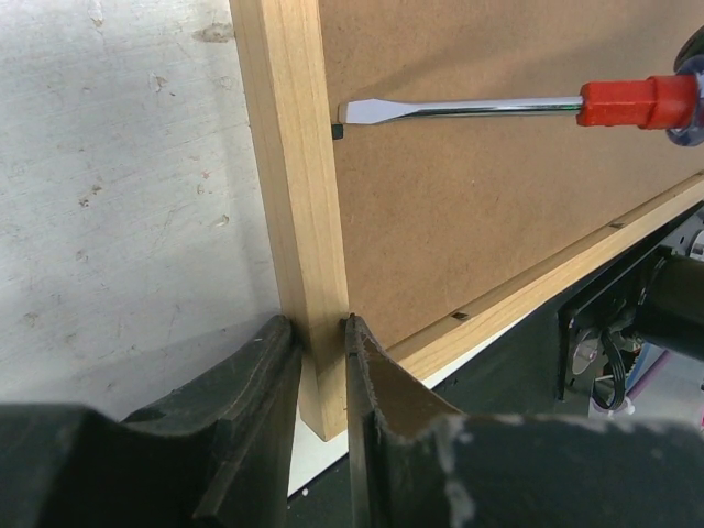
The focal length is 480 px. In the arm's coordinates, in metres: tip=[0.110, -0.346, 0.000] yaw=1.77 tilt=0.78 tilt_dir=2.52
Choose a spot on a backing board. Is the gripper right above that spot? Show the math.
Backing board: pixel (485, 219)
Going straight down, the gripper lands at: (315, 323)
Offset right in the image ≈ 0.083 m
Offset up in the image ≈ 0.019 m
Image right, in the arm's axes = (cos(yaw), sin(yaw)) = (cos(1.77), sin(1.77)) = (-0.198, 0.980)
Image up, in the arm's axes = (-sin(yaw), cos(yaw)) = (-0.980, -0.198)
Move = offset right × image right + offset up × image up = 0.083 × (-0.198, 0.980) + 0.019 × (-0.980, -0.198) = (-0.035, 0.078) m
New position = tip + move = (0.110, -0.346) + (-0.035, 0.078) = (0.075, -0.268) m
Distance to move = √((-0.035)² + 0.078²) = 0.085 m
Lined up (within 0.02 m)? 0.085 ≥ 0.02, so no
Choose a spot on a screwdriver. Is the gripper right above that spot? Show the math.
Screwdriver: pixel (485, 108)
Going straight down, the gripper lands at: (315, 323)
Offset right in the image ≈ 0.054 m
Offset up in the image ≈ 0.062 m
Image right, in the arm's axes = (cos(yaw), sin(yaw)) = (cos(1.77), sin(1.77)) = (-0.198, 0.980)
Image up, in the arm's axes = (-sin(yaw), cos(yaw)) = (-0.980, -0.198)
Move = offset right × image right + offset up × image up = 0.054 × (-0.198, 0.980) + 0.062 × (-0.980, -0.198) = (-0.071, 0.041) m
New position = tip + move = (0.110, -0.346) + (-0.071, 0.041) = (0.039, -0.305) m
Distance to move = √((-0.071)² + 0.041²) = 0.082 m
Lined up (within 0.02 m)? 0.082 ≥ 0.02, so no
